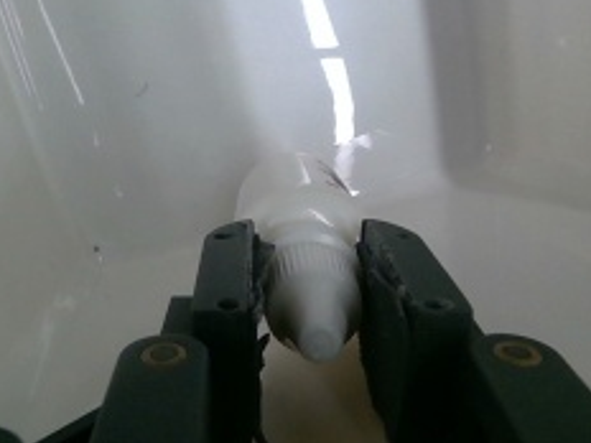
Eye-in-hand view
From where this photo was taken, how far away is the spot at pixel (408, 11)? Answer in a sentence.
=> I'd estimate 7.3 inches.
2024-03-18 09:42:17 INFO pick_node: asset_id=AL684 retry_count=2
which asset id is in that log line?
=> The asset id is AL684.
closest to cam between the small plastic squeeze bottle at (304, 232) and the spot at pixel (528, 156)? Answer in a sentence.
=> That's the small plastic squeeze bottle at (304, 232).
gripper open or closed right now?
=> It's partly closed, with the jaws on either side of a white capped item.
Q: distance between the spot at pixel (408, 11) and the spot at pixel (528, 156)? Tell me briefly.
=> roughly 2.4 inches
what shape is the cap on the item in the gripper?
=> tapered cone with a blunt tip
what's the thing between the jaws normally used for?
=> holding and dispensing liquid
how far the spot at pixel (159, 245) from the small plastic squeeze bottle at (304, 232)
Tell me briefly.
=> 3.8 inches
